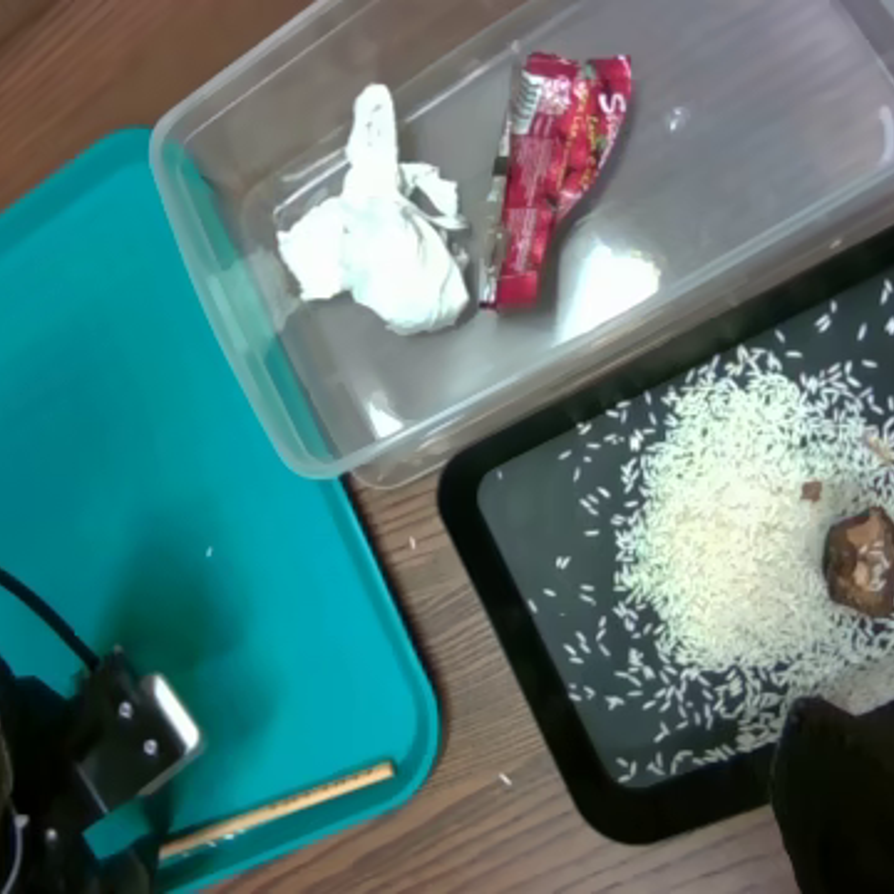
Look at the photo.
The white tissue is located 0.324 metres from the end effector's fingertips.
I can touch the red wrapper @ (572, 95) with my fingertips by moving 0.085 metres to the right, 0.063 metres up and 0.342 metres forward.
